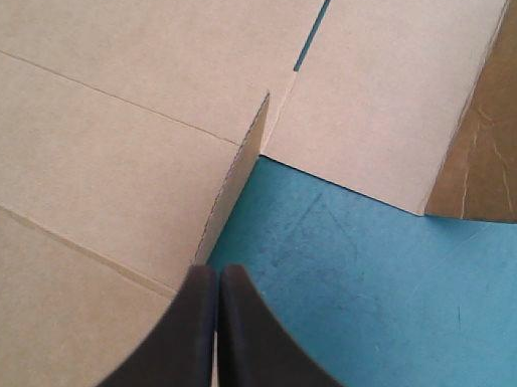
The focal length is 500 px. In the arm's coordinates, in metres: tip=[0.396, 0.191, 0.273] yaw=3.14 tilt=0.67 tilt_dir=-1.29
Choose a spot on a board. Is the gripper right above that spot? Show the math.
Board: at (93, 143)
Where the gripper would land: (275, 308)
Offset right in the image: about -0.123 m
Offset up in the image: about 0.108 m
Image right, in the arm's axes = (cos(yaw), sin(yaw)) = (cos(3.14), sin(3.14)) = (-1.000, 0.002)
Image up, in the arm's axes = (-sin(yaw), cos(yaw)) = (-0.002, -1.000)
Move = offset right * image right + offset up * image up = -0.123 * (-1.000, 0.002) + 0.108 * (-0.002, -1.000) = (0.123, -0.108) m
Target = tip + move = (0.396, 0.191) + (0.123, -0.108) = (0.519, 0.083) m
Distance to move = sqrt(0.123^2 + (-0.108)^2) = 0.164 m
Lined up (within 0.02 m)? 0.164 >= 0.02, so no
